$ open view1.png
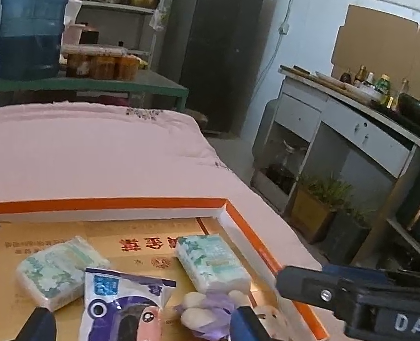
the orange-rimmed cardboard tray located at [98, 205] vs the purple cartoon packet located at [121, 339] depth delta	137 mm.
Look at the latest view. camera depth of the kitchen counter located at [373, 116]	1147 mm.
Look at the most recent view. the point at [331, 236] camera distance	1380 mm.
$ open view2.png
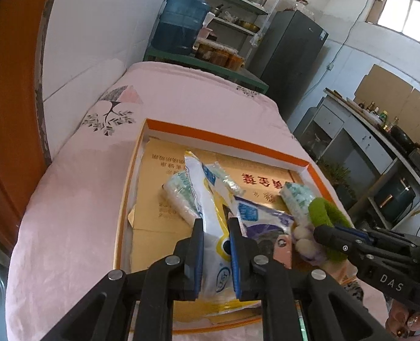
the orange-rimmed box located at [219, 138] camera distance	264 mm.
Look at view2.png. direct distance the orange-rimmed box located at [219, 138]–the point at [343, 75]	2276 mm.
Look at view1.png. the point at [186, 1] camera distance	2088 mm.
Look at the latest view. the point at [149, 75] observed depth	471 mm.
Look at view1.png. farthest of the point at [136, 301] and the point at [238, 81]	The point at [238, 81].
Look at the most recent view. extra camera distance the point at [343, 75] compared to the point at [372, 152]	675 mm.
